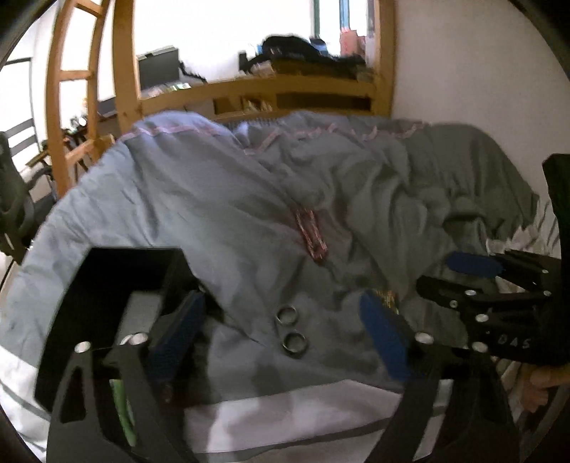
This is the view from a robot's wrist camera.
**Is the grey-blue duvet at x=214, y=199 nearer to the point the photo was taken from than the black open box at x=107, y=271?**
no

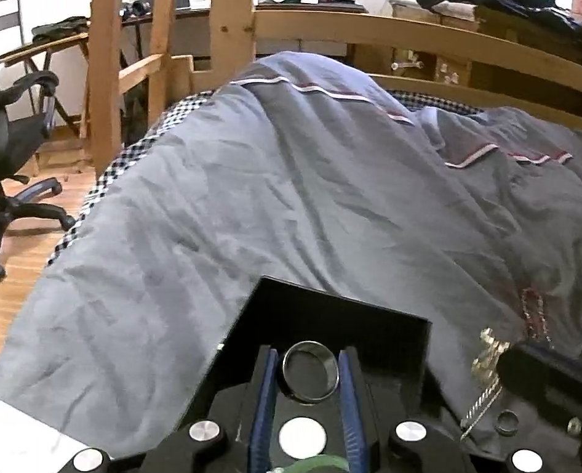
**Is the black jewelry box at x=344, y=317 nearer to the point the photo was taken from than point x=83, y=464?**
no

